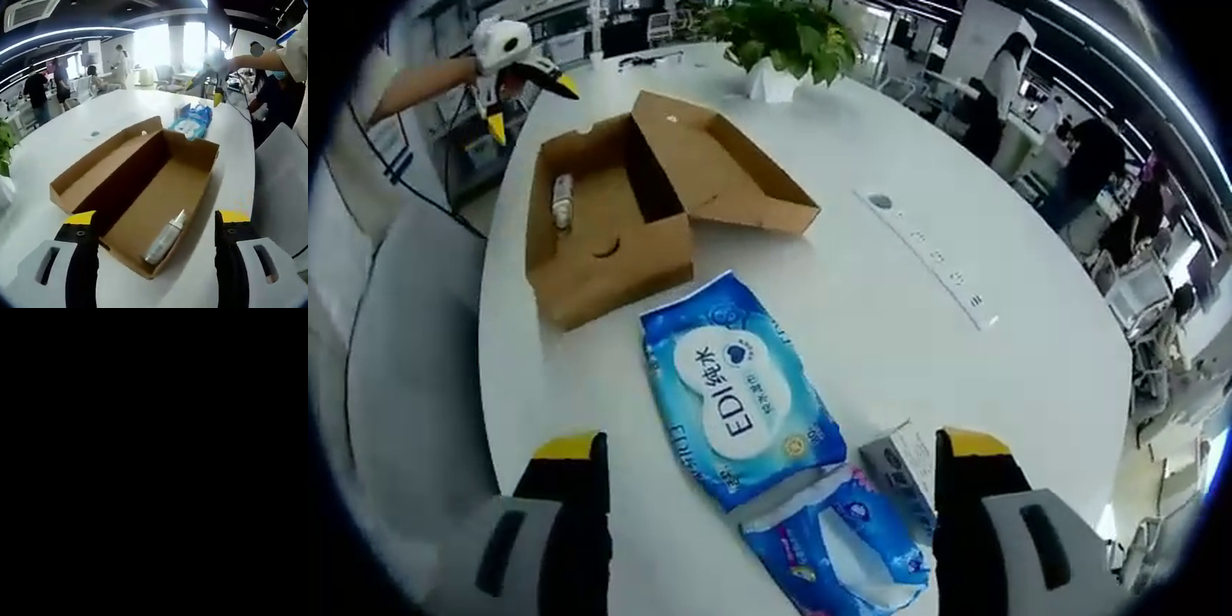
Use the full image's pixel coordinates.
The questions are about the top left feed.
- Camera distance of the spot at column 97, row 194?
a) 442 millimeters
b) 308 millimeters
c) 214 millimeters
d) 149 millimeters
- c) 214 millimeters
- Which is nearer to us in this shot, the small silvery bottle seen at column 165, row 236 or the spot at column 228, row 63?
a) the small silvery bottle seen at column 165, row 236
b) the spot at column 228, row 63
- a) the small silvery bottle seen at column 165, row 236
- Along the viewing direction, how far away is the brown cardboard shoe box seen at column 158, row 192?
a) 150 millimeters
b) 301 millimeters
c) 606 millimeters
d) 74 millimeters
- b) 301 millimeters
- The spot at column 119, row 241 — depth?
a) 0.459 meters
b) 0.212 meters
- b) 0.212 meters
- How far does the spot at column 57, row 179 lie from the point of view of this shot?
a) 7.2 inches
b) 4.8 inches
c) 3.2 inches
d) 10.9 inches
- d) 10.9 inches
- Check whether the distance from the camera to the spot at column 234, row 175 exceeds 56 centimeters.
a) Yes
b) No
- b) No
